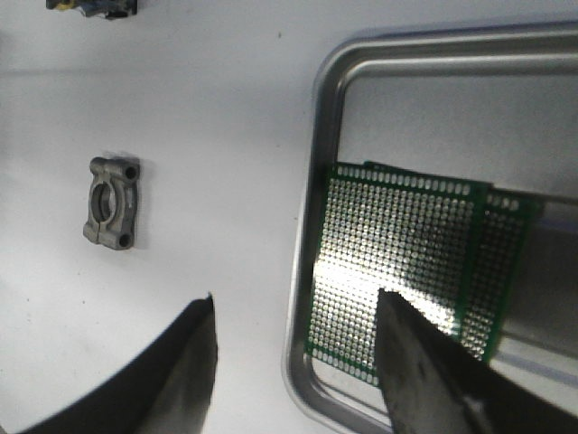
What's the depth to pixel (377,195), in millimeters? approximately 167 mm
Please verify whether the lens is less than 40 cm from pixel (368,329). yes
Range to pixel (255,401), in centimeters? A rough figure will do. approximately 21 cm
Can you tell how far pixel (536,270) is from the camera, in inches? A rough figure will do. approximately 5 in
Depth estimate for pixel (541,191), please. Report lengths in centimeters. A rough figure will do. approximately 13 cm
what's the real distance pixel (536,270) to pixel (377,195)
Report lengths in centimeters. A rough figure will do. approximately 6 cm
